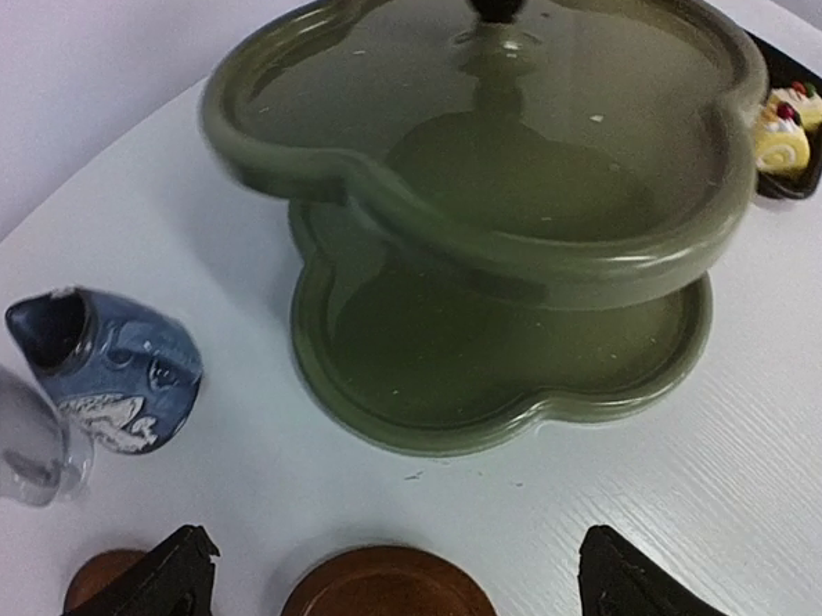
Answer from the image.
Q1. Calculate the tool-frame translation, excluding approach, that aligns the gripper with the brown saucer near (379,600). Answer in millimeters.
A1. 9 mm to the left and 119 mm down.

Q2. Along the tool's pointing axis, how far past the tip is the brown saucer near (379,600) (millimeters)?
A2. 58 mm.

